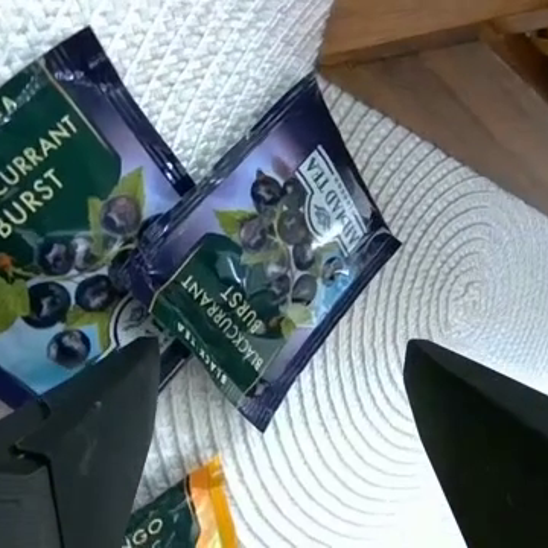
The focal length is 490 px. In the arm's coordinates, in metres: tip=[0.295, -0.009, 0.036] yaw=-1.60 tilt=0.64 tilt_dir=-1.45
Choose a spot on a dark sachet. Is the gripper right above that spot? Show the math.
Dark sachet: at (254, 264)
Spot straight below the gripper: (231, 333)
Error right in the picture ≈ 0.008 m
Error up in the picture ≈ 0.017 m
Picture right, in the arm's axes = (cos(yaw), sin(yaw)) = (cos(-1.60), sin(-1.60)) = (-0.029, -1.000)
Picture up, in the arm's axes = (-sin(yaw), cos(yaw)) = (1.000, -0.029)
Move = error right · picture right + error up · picture up = 0.008 · (-0.029, -1.000) + 0.017 · (1.000, -0.029) = (0.017, -0.008) m
Target = tip + move = (0.295, -0.009) + (0.017, -0.008) = (0.312, -0.017) m
Length of the move = √(0.017² + (-0.008)²) = 0.019 m
Lined up (within 0.02 m)? 0.019 < 0.02, so yes
